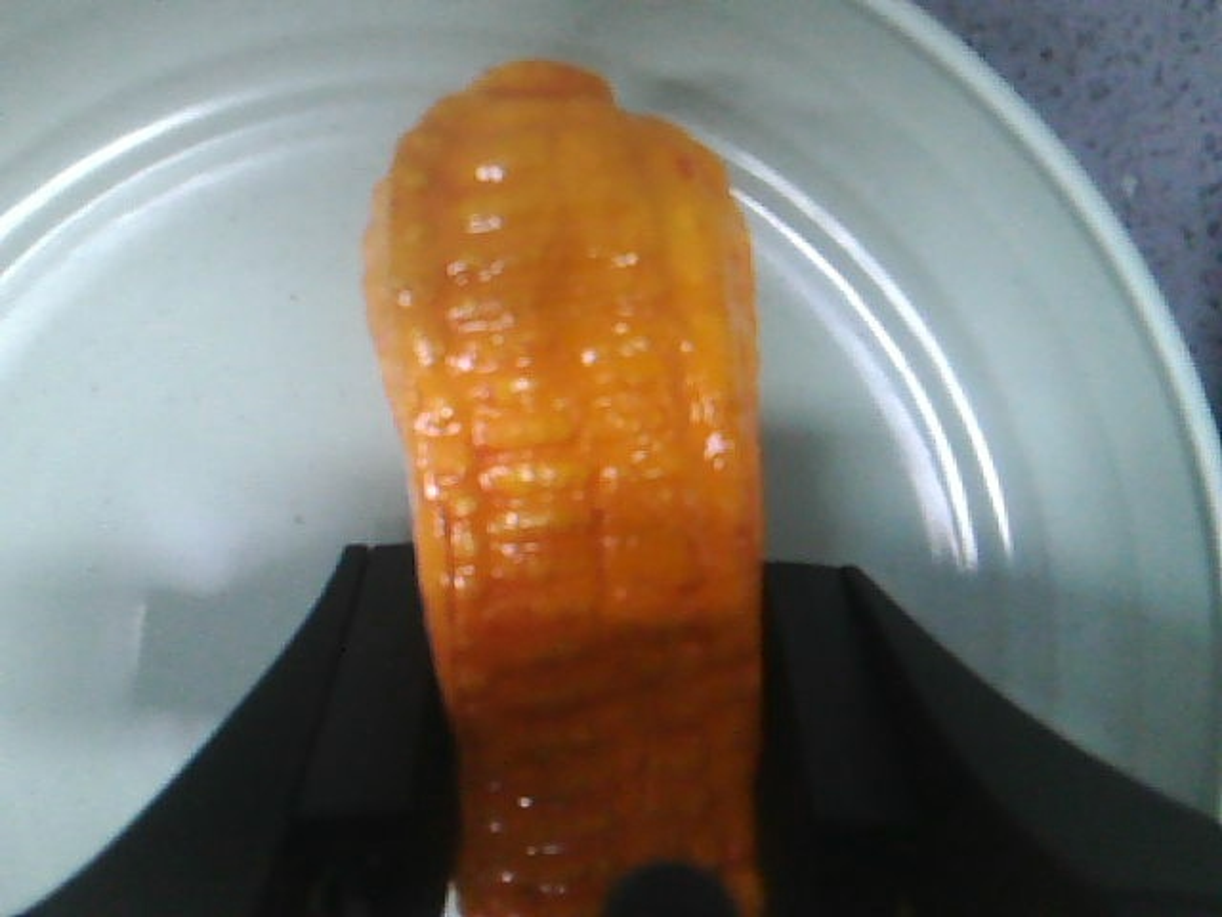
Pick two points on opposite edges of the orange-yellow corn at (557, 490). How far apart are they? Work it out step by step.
True size: about 3.5 cm
Opposite edges: (413, 495), (759, 484)
Size in the image = sqrt((759 - 413)^2 + (495 - 484)^2) = 346 px
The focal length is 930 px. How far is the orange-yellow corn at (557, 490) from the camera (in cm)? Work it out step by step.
Depth = focal length * true size / size in the image = 930 * 3.5 / 346 = 9.4 cm
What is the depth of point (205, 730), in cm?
12.5
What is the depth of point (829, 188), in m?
0.124
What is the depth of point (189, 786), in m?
0.075
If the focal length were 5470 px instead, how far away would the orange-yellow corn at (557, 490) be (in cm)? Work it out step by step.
Depth = focal length * true size / size in the image = 5470 * 3.5 / 346 = 55.3 cm
